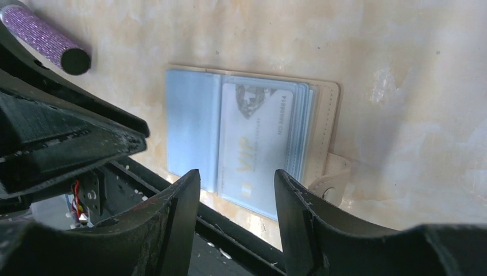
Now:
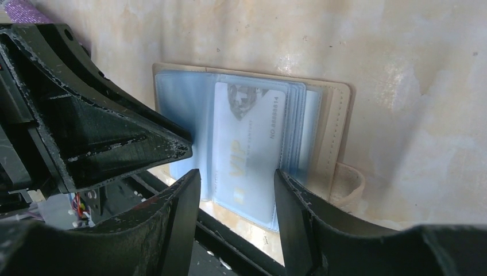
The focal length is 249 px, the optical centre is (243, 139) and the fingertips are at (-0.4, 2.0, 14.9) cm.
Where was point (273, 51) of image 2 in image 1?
[268, 53]
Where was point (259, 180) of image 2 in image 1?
[266, 173]
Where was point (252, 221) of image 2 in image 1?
[252, 210]
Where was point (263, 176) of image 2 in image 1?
[270, 170]
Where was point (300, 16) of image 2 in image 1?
[291, 21]
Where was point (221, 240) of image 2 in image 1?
[221, 233]
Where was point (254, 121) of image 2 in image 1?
[262, 119]
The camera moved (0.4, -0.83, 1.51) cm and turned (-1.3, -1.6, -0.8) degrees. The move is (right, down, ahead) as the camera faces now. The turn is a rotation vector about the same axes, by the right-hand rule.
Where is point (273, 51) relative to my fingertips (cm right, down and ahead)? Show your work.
Match in image 1: (268, 53)
Lens distortion: small
Without the rotation = (268, 53) rotated by (1.3, 1.6, 0.8) degrees = (277, 47)
Parallax in x = 277 - 273 = 4 px, too small to triangulate
Depth ≈ 14.8 cm
Right of the camera = (x - centre x) · depth / focal length = (273 - 243) · 14.8 / 249 = 1.8 cm
Down from the camera = (y - centre y) · depth / focal length = (51 - 139) · 14.8 / 249 = -5.2 cm
From the fingertips = (right, down, depth) - fingertips = (1.8, -5.2, 14.8) - (-0.4, 2.0, 14.9) = (2.2, -7.2, -0.1) cm
Would the fingertips close on that exact spot? no
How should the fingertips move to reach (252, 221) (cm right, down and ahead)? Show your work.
Match in image 1: (252, 210)
Lens distortion: small
Without the rotation = (252, 210) rotated by (1.3, 1.6, 0.8) degrees = (258, 204)
Parallax in y = 204 - 221 = -17 px
Pixels from centre = 204 - 139 = 65 px
Depth = (focal length · move down - pixels from centre · move ahead) / parallax = (249 · (-0.83) - 65 · 1.51) / (-17) = (-206.67 - 98.15) / (-17) = -304.82 / (-17) = 17.9 cm
Right of the camera = (x - centre x) · depth / focal length = (252 - 243) · 17.9 / 249 = 0.6 cm
Down from the camera = (y - centre y) · depth / focal length = (221 - 139) · 17.9 / 249 = 5.9 cm
From the fingertips = (right, down, depth) - fingertips = (0.6, 5.9, 17.9) - (-0.4, 2.0, 14.9) = (1.0, 3.9, 3.0) cm
Would the fingertips close on that exact spot? no
